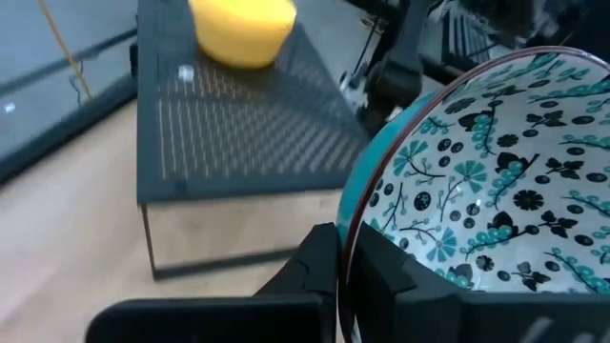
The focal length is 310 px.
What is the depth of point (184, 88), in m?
0.308
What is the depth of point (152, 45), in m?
0.337
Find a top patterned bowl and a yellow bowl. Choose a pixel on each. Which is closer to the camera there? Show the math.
Top patterned bowl: pixel (481, 191), depth: about 14.6 cm
Yellow bowl: pixel (242, 27), depth: about 31.6 cm
Compare the depths: 14.6 < 31.6
Answer: top patterned bowl
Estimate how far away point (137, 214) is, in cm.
37.0
